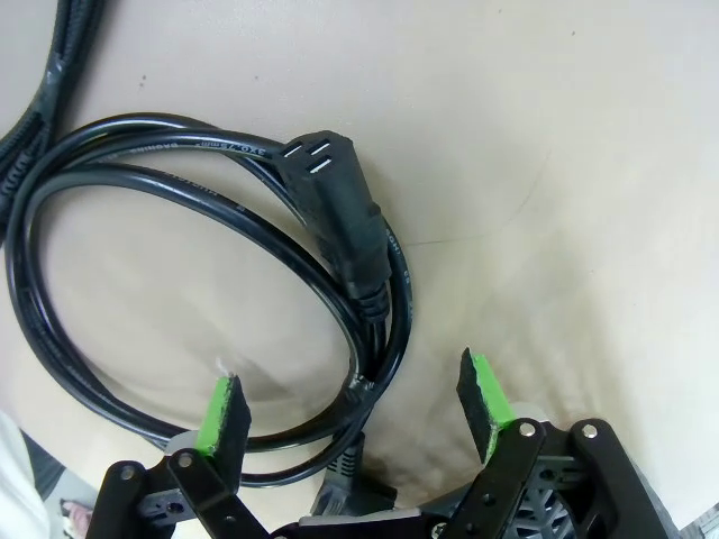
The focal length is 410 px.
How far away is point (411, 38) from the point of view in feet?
0.345

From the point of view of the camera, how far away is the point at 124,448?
0.183 meters

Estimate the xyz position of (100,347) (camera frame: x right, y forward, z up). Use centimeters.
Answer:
(-11.4, 15.1, -3.2)

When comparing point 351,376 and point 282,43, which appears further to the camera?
point 351,376

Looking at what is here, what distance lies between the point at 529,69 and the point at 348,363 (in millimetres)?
124

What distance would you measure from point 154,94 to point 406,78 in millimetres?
79

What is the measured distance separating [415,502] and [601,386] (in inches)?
4.74

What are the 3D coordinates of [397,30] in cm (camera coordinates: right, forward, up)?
(1.1, 10.4, 7.1)

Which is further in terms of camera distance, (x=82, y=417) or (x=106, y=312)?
(x=82, y=417)

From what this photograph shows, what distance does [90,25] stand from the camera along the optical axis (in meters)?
0.089

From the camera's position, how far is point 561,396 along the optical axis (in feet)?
0.565

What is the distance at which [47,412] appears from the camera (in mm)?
172

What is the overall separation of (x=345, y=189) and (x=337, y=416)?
94 millimetres

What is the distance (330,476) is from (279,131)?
14.7cm

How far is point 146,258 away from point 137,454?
12.4cm

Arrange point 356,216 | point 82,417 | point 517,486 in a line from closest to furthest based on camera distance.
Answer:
1. point 517,486
2. point 356,216
3. point 82,417

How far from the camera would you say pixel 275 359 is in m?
0.155

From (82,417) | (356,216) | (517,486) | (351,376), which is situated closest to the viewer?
(517,486)

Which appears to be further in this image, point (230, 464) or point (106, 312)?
point (106, 312)

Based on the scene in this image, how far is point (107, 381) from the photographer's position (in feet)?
0.526

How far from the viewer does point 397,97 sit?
113 millimetres

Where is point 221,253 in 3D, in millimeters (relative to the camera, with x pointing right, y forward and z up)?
(-48, 134, 8)

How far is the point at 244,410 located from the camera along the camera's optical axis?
0.439ft
